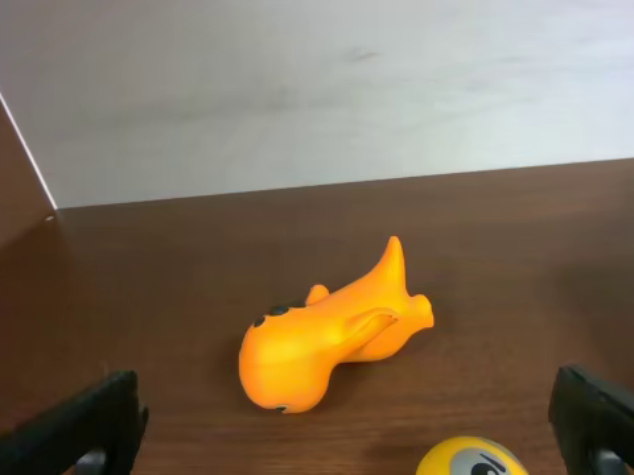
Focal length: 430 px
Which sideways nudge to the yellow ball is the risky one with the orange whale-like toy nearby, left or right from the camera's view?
left
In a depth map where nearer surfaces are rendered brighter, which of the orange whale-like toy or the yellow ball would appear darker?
the orange whale-like toy
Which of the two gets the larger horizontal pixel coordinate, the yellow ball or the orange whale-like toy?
the yellow ball
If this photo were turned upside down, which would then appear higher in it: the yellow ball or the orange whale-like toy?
the yellow ball
